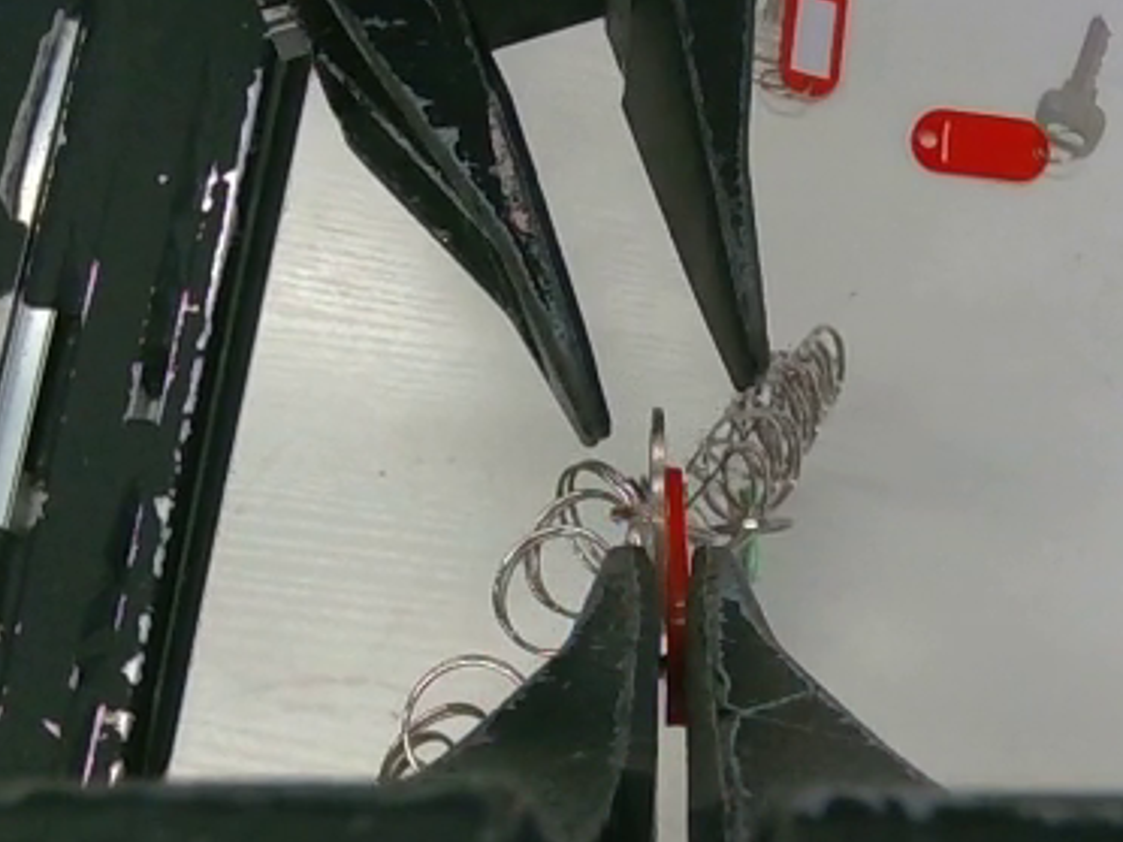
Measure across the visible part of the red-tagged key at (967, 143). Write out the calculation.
Real span ≈ 4.8 cm
Opposite edges: (912, 137), (1050, 153)
Span in pixels = sqrt((1050 - 912)^2 + (153 - 137)^2) = 139 px
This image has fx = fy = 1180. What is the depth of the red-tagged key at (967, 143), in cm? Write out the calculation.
Distance = focal length * real span / span in pixels = 1180 * 4.8 / 139 = 40.7 cm
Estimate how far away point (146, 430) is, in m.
0.369
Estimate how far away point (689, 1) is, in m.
0.170
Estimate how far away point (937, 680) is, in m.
0.381
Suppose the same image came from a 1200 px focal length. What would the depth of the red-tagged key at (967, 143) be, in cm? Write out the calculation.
Distance = focal length * real span / span in pixels = 1200 * 4.8 / 139 = 41.4 cm
